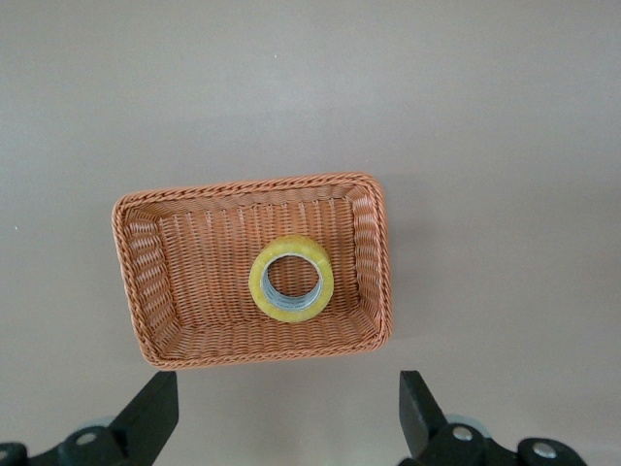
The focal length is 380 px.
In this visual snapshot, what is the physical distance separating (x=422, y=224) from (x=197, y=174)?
32.4 cm

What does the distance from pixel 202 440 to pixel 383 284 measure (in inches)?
15.40

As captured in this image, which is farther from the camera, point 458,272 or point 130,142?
point 458,272

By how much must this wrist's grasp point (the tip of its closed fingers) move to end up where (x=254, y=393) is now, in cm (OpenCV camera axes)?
(-8.2, 18.2, 42.1)

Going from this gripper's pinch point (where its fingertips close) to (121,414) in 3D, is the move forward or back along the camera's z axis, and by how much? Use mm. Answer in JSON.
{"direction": "back", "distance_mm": 47}

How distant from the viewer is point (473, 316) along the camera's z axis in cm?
56.7

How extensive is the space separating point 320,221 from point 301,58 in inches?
8.57

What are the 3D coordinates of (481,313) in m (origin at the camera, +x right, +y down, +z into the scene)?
(0.255, 0.115, 0.566)

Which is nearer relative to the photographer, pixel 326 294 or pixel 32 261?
pixel 326 294

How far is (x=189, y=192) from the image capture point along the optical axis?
46.8 cm

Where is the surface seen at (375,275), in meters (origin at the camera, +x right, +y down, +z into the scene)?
(0.083, 0.051, 0.502)

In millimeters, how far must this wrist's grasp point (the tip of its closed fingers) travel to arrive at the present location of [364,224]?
366

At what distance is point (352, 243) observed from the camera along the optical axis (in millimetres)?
541

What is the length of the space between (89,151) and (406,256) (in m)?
0.464

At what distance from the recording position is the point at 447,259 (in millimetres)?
549

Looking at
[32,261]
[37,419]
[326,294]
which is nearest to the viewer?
[326,294]

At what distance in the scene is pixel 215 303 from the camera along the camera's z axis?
21.84 inches

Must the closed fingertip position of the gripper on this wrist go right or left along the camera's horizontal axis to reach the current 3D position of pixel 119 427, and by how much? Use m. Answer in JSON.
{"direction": "left", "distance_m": 0.049}

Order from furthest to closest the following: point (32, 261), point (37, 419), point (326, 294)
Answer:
point (37, 419) > point (32, 261) > point (326, 294)

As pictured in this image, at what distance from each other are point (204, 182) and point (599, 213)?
22.32 inches

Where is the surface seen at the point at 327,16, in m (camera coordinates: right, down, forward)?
(0.018, -0.284, 0.481)

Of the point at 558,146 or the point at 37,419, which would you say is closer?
the point at 558,146

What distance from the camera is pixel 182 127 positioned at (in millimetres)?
505

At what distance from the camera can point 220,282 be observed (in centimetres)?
54.9

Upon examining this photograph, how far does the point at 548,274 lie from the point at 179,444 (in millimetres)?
631

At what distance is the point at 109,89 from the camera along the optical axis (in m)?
0.493

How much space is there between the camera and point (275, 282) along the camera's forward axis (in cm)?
55.1
